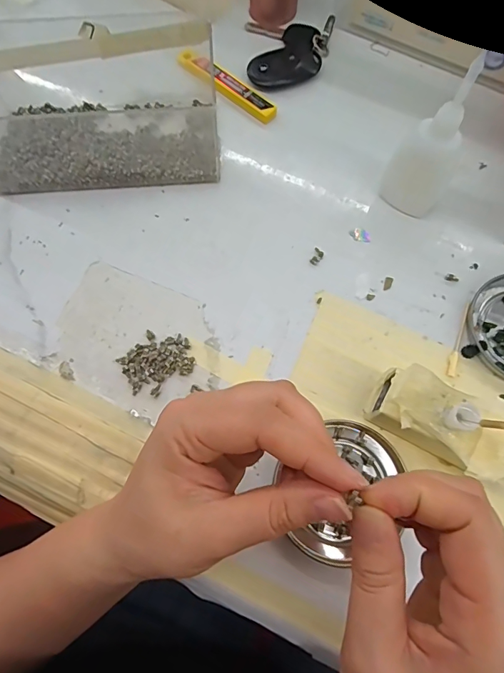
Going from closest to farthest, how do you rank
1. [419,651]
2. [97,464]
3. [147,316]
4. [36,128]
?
[419,651] → [97,464] → [147,316] → [36,128]

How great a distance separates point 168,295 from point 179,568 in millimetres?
181

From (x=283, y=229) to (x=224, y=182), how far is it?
2.43 inches

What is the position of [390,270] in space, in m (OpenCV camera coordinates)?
(0.101, -0.048, 0.307)

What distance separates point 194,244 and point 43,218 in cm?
11.7

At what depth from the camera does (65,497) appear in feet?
0.824

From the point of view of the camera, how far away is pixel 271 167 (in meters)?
0.338

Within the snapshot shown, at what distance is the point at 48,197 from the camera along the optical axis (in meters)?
0.326

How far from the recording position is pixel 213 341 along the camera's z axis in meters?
0.290

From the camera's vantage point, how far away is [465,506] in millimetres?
153

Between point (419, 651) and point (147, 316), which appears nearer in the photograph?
point (419, 651)

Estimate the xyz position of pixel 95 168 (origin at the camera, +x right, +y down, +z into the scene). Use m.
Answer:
(-0.115, -0.123, 0.312)

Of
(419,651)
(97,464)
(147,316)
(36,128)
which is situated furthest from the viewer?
(36,128)

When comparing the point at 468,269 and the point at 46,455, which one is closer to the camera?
the point at 46,455

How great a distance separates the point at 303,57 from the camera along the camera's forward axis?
0.364 m

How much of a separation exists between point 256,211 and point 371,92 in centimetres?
15.5

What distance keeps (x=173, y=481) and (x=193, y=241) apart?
0.193 meters

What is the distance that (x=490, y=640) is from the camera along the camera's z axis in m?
0.139

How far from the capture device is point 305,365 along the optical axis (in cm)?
28.4

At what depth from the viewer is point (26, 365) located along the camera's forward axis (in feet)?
0.936

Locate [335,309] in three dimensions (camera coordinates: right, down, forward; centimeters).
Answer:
(5.8, -1.9, 29.7)

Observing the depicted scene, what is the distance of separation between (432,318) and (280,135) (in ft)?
0.626

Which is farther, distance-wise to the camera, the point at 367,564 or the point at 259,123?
the point at 259,123
